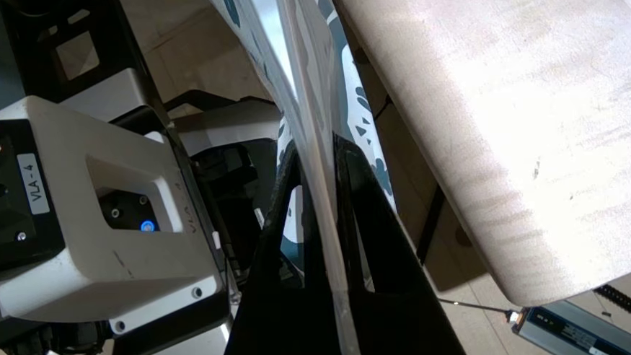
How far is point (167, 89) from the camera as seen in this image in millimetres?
1167

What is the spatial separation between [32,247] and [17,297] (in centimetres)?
4.1

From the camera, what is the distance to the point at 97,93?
527 mm

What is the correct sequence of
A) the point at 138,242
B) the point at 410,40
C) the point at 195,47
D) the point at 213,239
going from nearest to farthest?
the point at 410,40, the point at 138,242, the point at 213,239, the point at 195,47

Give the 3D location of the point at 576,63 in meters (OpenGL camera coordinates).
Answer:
(0.148, 0.065, -0.273)

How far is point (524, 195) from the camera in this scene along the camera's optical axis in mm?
272

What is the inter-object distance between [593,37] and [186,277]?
364mm

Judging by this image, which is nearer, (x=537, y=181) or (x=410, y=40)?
(x=537, y=181)

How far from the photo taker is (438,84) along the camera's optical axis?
291mm

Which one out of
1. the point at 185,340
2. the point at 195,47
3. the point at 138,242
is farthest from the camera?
the point at 195,47

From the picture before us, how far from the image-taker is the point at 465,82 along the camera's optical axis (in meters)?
0.285

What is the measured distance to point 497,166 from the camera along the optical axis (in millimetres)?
278

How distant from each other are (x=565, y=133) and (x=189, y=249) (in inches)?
13.28

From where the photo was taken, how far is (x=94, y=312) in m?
0.386

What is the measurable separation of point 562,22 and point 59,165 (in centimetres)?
32.5

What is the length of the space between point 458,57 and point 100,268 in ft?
0.863

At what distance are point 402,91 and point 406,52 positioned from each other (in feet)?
0.085

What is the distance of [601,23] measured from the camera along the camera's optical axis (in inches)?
10.75

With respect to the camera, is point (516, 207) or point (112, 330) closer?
point (516, 207)

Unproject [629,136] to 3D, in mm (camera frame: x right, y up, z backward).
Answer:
(171, 23, -264)

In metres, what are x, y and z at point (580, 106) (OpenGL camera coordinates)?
(0.149, 0.040, -0.270)

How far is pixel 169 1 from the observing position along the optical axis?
3.907 feet

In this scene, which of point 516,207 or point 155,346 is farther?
point 155,346
